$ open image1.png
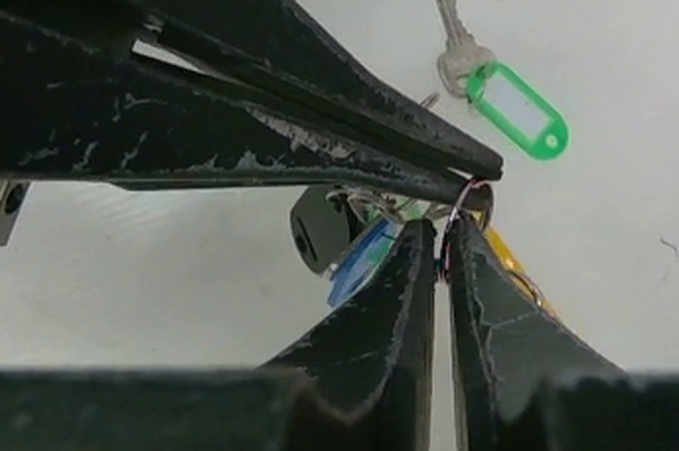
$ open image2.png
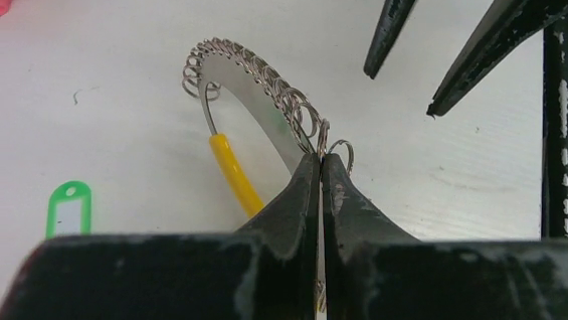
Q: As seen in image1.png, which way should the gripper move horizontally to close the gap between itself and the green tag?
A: right
